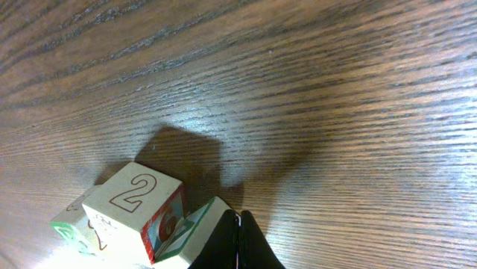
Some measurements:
Give the depth of the pale block at pixel <135, 208> relative to the camera. Answer: approximately 97 millimetres
Planning a pinch grasp on the pale block at pixel <135, 208>: how wide is it? Answer: approximately 37 millimetres
